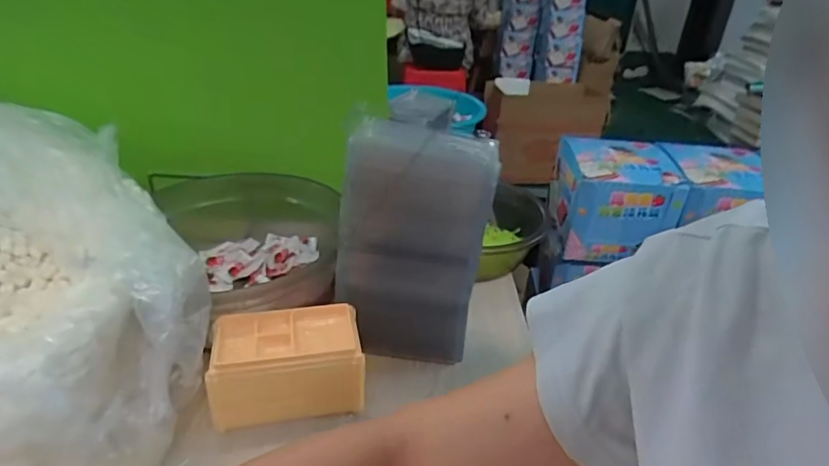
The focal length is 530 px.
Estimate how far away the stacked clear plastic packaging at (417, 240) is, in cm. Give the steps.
Opposite edges: (425, 126), (385, 355)
True size ≈ 24.4 cm
Size in pixels = sqrt((425 - 385)^2 + (355 - 126)^2) = 232 px
Depth = focal length * true size / size in pixels = 530 * 24.4 / 232 = 55.7 cm
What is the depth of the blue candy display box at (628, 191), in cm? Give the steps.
Opposite edges: (549, 196), (687, 196)
True size ≈ 20.8 cm
Size in pixels = 687 - 549 = 138 px
Depth = focal length * true size / size in pixels = 530 * 20.8 / 138 = 79.9 cm
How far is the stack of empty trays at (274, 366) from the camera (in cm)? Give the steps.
Opposite edges: (205, 373), (365, 372)
True size ≈ 15.6 cm
Size in pixels = sqrt((365 - 205)^2 + (373 - 372)^2) = 160 px
Depth = focal length * true size / size in pixels = 530 * 15.6 / 160 = 51.7 cm
